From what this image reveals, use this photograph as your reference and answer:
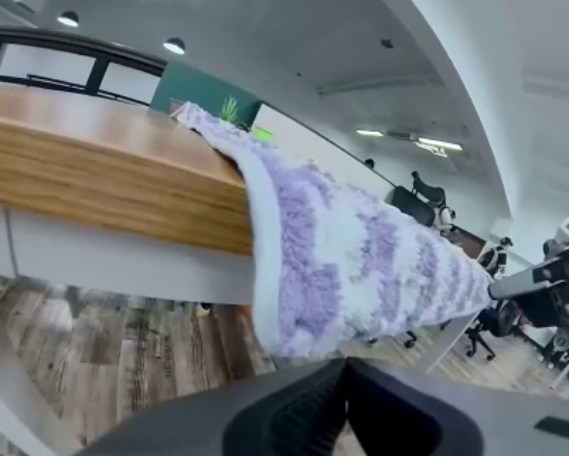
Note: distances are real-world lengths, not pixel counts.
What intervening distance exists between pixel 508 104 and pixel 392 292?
3.50 m

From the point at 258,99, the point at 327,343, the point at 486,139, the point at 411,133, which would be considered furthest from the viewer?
the point at 411,133

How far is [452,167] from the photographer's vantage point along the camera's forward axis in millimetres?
4395

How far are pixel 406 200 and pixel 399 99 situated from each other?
3860 mm

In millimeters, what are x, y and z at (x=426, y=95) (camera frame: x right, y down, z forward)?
(2523, -2680, 3221)

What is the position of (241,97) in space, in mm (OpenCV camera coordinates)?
(-223, -610, 968)

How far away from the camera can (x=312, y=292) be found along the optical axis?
6.8 cm

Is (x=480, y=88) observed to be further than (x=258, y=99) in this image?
Yes

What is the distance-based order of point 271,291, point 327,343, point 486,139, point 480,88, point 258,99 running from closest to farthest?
point 271,291 → point 327,343 → point 258,99 → point 480,88 → point 486,139

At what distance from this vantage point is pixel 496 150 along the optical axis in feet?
6.16

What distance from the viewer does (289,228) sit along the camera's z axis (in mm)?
67

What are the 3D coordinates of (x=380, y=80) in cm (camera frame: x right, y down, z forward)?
(173.6, -309.8, 367.2)

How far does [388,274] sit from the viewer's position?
0.302 ft

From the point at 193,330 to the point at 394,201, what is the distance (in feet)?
4.92

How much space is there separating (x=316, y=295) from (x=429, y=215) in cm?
192.0

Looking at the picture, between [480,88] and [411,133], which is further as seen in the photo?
[411,133]

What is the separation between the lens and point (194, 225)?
72 mm

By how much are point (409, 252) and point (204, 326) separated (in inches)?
41.85

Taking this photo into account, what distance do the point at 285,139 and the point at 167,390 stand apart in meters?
1.16

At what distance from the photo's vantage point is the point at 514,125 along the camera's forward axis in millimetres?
1819

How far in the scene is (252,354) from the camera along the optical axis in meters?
0.88

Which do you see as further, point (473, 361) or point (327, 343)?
point (473, 361)

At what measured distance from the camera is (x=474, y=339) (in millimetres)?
1633
